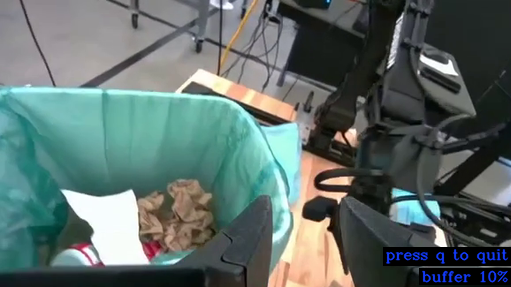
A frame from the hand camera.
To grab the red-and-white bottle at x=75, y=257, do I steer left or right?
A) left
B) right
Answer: A
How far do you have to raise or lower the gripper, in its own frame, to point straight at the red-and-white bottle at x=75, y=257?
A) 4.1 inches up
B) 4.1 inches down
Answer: B
